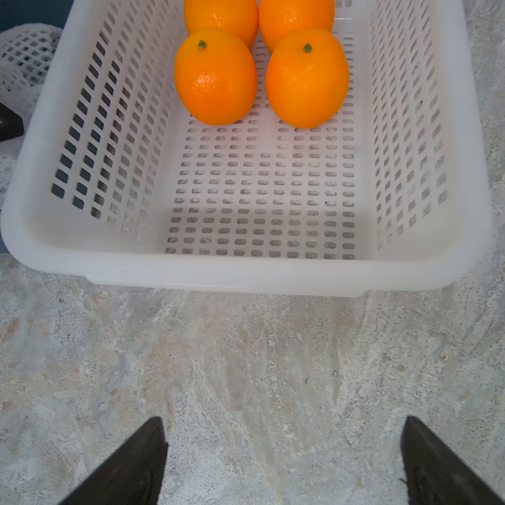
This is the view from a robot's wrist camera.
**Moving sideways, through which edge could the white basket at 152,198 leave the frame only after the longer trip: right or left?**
right

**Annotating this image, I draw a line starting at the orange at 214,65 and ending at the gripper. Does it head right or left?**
right

